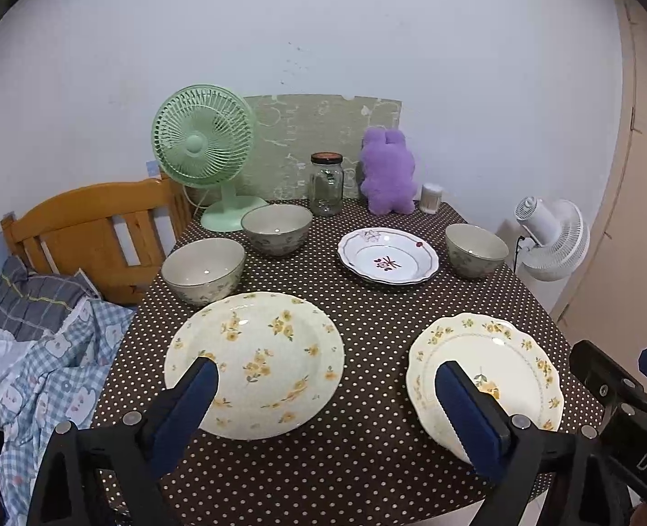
How far back from the lens is the spot at pixel (433, 59)? Depth: 0.539 m.
Depth to the spot at pixel (394, 397), please. The camera is 0.276 m from the spot at pixel (394, 397).
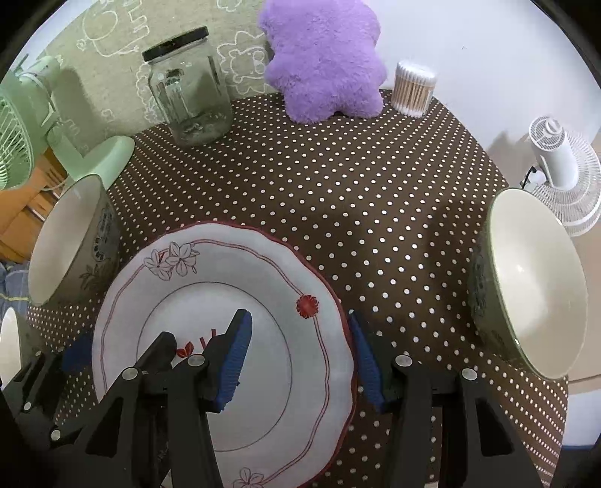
How far back from the lens is the spot at pixel (344, 397)? Depth: 0.091 m.
Depth to the spot at pixel (328, 254), please. The camera is 0.163 m from the spot at pixel (328, 254).
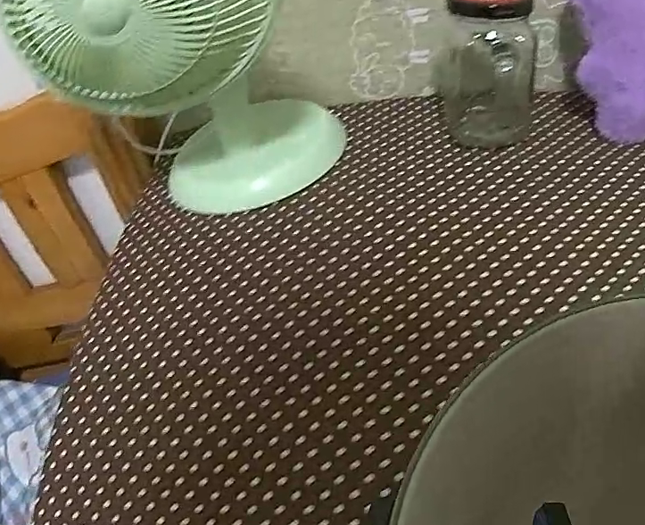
How far back from the lens is the spot at pixel (212, 275)? Depth: 0.413 m.
Depth to the spot at pixel (548, 404), please. The camera is 0.111 m from the spot at pixel (548, 404).
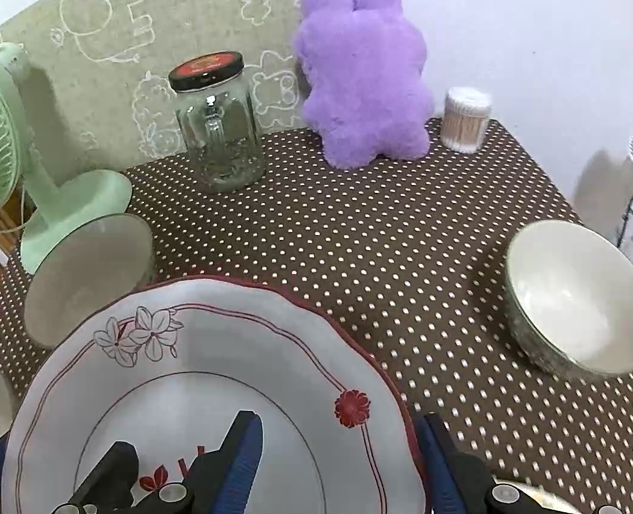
How far back from the lens is the spot at pixel (326, 441)? Depth: 0.113 m.
Depth to the spot at pixel (275, 102), please. The camera is 0.447 m from the spot at pixel (275, 102).
